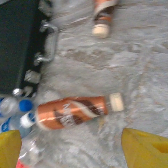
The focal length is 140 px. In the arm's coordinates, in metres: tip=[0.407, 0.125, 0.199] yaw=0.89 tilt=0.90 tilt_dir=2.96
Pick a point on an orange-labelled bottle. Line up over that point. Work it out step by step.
Orange-labelled bottle: at (73, 110)
Going straight down, the gripper lands at: (124, 130)
Offset right in the image ≈ -0.070 m
Offset up in the image ≈ 0.036 m
Image right, in the arm's axes = (cos(yaw), sin(yaw)) = (cos(0.89), sin(0.89)) = (0.629, 0.777)
Image up, in the arm's axes = (-sin(yaw), cos(yaw)) = (-0.777, 0.629)
Move = offset right × image right + offset up × image up = -0.070 × (0.629, 0.777) + 0.036 × (-0.777, 0.629) = (-0.072, -0.032) m
Target = tip + move = (0.407, 0.125) + (-0.072, -0.032) = (0.335, 0.093) m
Length of the move = √((-0.072)² + (-0.032)²) = 0.079 m
Lined up before moving (within 0.02 m)? 0.079 ≥ 0.02, so no
